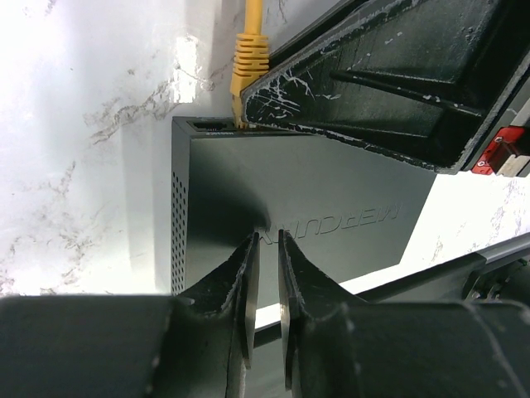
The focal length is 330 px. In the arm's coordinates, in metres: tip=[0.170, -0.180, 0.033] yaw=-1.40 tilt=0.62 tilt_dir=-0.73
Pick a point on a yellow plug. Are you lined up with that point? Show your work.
Yellow plug: at (251, 61)
Going straight down, the gripper lands at: (262, 236)
Offset right in the image ≈ 0.000 m
Offset up in the image ≈ 0.075 m
Image right, in the arm's axes = (cos(yaw), sin(yaw)) = (cos(-1.40), sin(-1.40)) = (0.170, -0.985)
Image up, in the arm's axes = (-sin(yaw), cos(yaw)) = (0.985, 0.170)
Move = offset right · image right + offset up · image up = 0.000 · (0.170, -0.985) + 0.075 · (0.985, 0.170) = (0.074, 0.013) m
Target = tip + move = (0.170, -0.180) + (0.074, 0.013) = (0.244, -0.167) m
Length of the move = √(0.074² + 0.013²) = 0.075 m
Lined up (within 0.02 m)? 0.075 ≥ 0.02, so no
